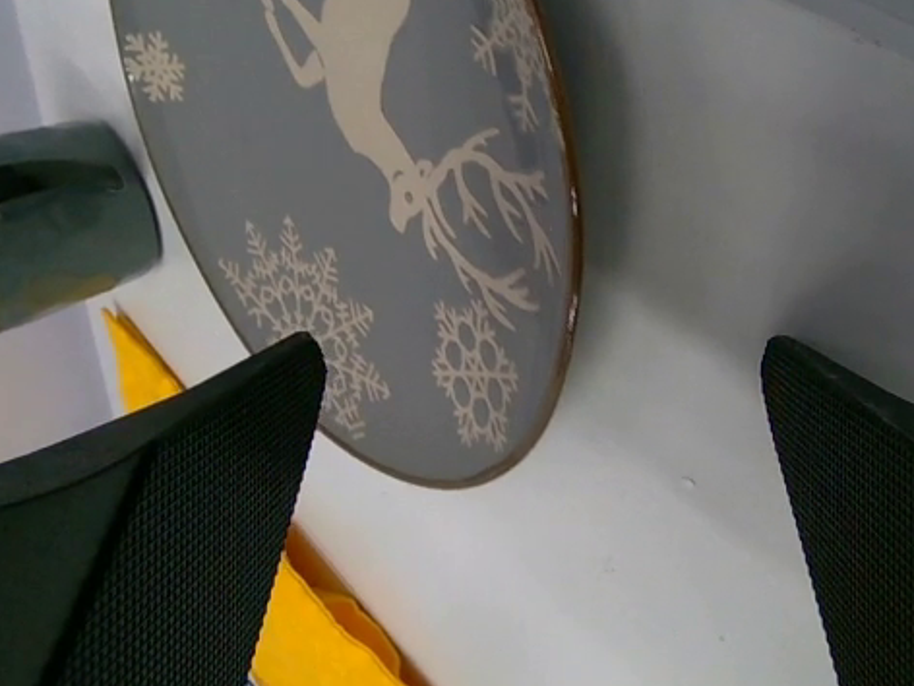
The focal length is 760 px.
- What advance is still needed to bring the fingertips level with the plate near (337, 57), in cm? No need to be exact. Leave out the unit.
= 9
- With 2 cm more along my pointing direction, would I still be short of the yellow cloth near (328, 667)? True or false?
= false
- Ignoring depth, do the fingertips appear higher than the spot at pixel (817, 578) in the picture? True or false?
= true
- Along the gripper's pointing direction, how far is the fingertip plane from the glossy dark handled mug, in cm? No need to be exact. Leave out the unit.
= 14
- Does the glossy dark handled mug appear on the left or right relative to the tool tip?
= left
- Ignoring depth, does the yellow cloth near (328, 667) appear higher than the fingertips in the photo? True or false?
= false
